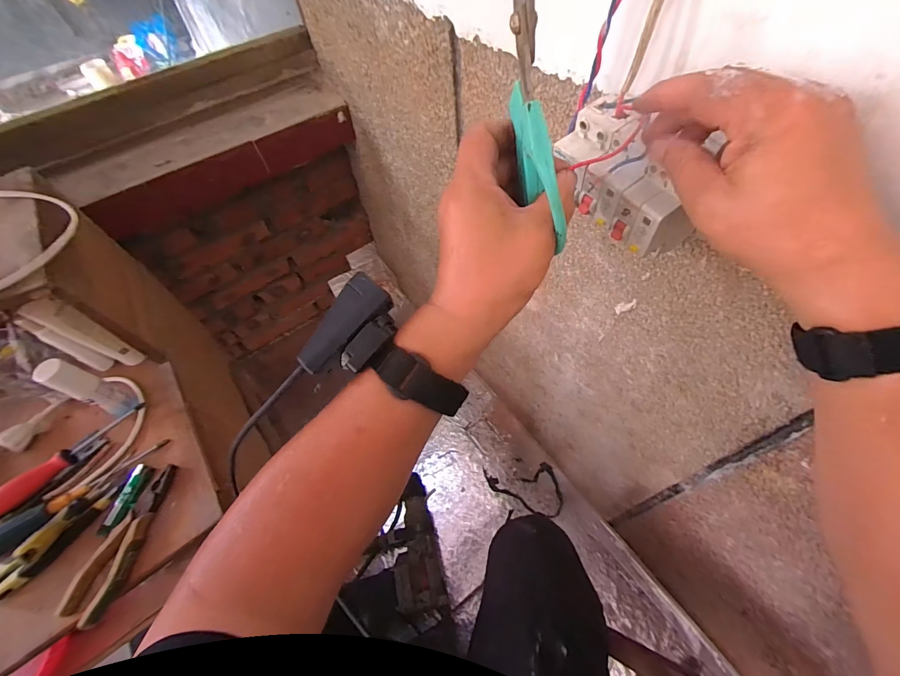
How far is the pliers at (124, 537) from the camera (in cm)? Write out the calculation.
Opposite edges: (176, 465), (64, 617)
Physical size across the view ≈ 22.9 cm
Size in pixels = √((176 - 64)² + (617 - 465)²) = 189 px
Focal length ≈ 390 px
Depth = focal length · physical size / size in pixels = 390 · 22.9 / 189 = 47.3 cm
